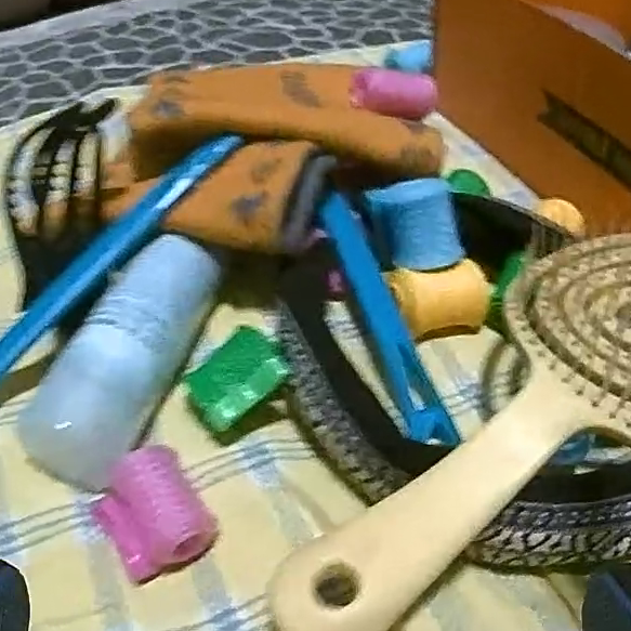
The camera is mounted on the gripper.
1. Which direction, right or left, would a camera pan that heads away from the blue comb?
right
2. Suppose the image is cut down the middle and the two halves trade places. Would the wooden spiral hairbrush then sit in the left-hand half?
yes
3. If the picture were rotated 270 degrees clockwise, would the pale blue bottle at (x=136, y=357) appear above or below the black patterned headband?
below
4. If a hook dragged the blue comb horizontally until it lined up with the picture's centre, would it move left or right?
right
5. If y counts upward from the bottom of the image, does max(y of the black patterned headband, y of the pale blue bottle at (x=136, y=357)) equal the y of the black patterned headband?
no
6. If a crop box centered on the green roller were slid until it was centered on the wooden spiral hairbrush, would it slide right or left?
right
